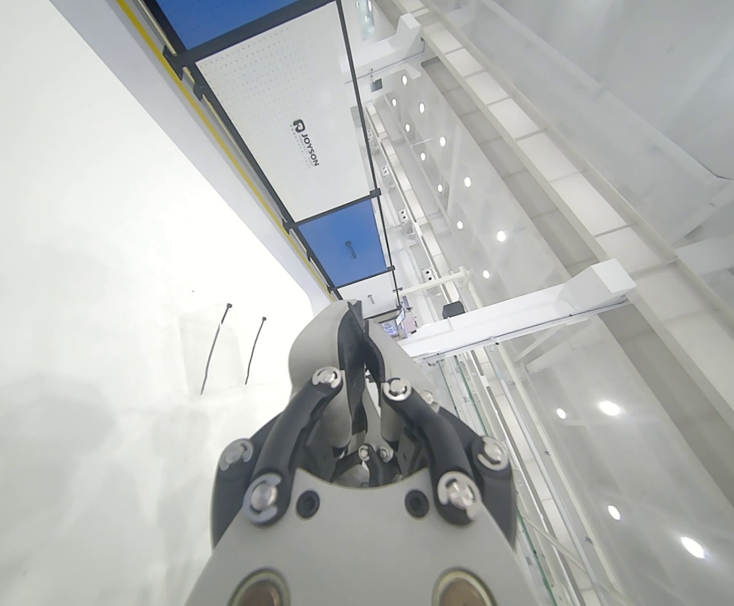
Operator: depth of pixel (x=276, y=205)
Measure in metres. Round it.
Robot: From the viewpoint of this photo, pixel (x=276, y=205) is 1.7m away.
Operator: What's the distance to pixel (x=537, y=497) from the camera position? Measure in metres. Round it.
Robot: The photo places pixel (x=537, y=497) at a depth of 3.9m.
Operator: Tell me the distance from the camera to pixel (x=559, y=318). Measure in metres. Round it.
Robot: From the look of it, pixel (x=559, y=318) is 2.5m from the camera.
